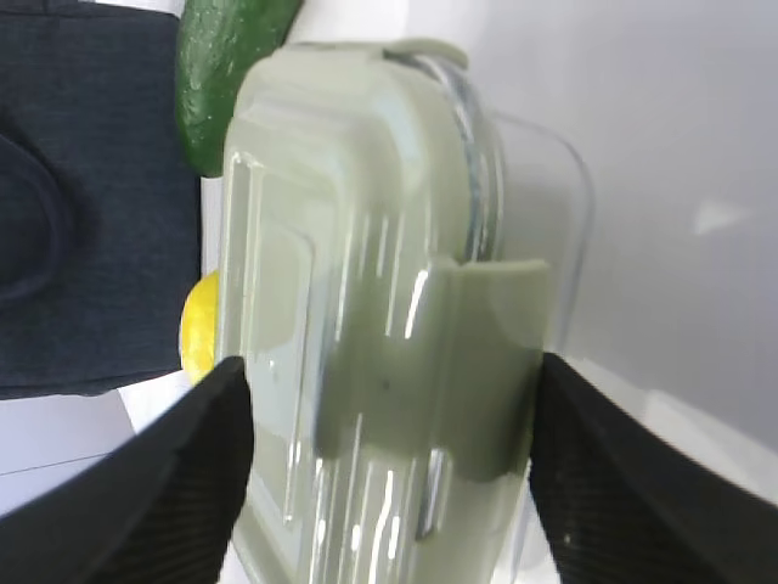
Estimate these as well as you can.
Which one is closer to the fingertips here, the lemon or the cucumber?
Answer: lemon
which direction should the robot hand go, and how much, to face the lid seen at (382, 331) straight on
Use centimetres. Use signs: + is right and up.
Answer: (-0.1, 2.3)
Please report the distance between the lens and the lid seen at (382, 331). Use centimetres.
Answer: 10.0
